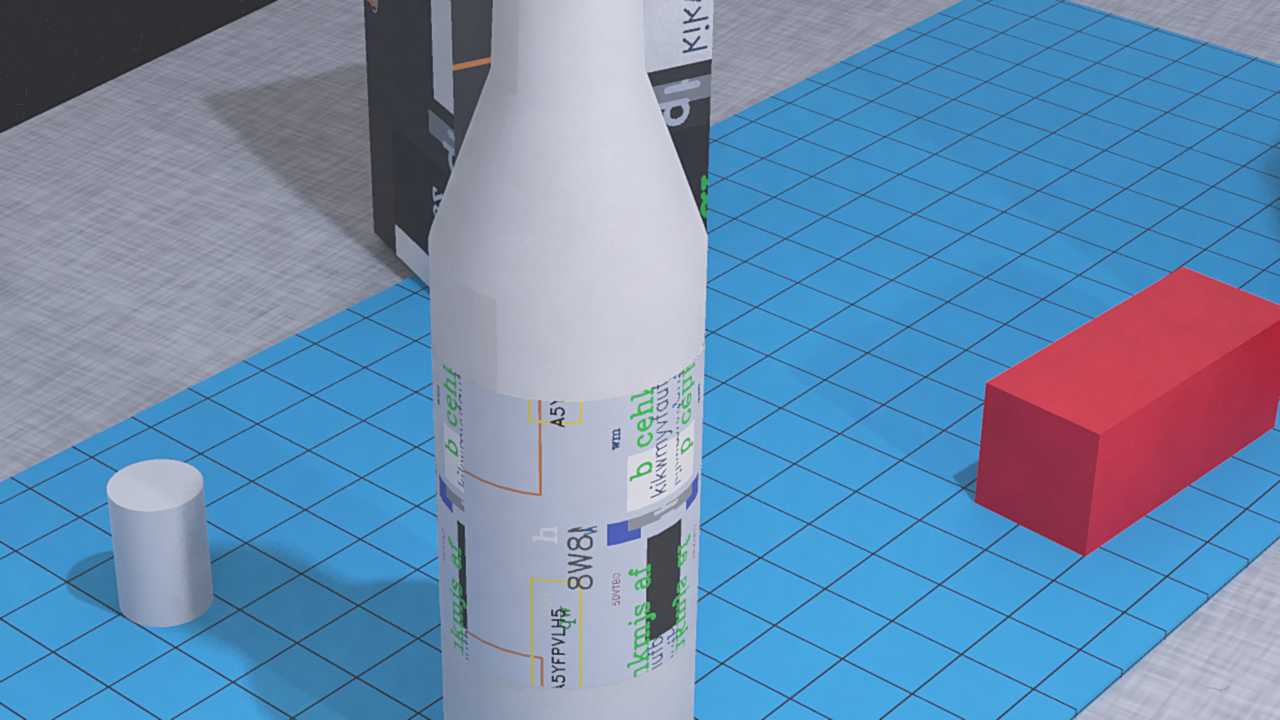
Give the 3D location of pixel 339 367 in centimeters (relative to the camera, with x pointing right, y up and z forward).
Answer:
(-9.1, -0.2, 77.0)

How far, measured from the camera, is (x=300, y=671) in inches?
25.20

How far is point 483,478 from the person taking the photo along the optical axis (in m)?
0.55

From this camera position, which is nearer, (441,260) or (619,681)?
(441,260)

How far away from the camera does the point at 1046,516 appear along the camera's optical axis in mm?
693

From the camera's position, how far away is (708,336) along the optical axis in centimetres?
78.9

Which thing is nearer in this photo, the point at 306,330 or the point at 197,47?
the point at 306,330

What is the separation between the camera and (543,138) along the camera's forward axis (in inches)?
20.29

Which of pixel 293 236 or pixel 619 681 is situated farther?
pixel 293 236

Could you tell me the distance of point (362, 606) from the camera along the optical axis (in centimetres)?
66.4

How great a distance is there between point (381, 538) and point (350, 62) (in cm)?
32.8

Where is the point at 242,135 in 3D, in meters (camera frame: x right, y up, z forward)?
(-0.143, 0.081, 0.917)

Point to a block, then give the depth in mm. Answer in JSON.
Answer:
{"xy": [1129, 409], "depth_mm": 680}

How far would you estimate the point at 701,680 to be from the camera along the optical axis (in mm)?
639

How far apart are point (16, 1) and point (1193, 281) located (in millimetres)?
594

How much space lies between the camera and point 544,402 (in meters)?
0.53

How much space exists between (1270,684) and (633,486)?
19.6cm

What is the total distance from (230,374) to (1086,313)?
0.27m
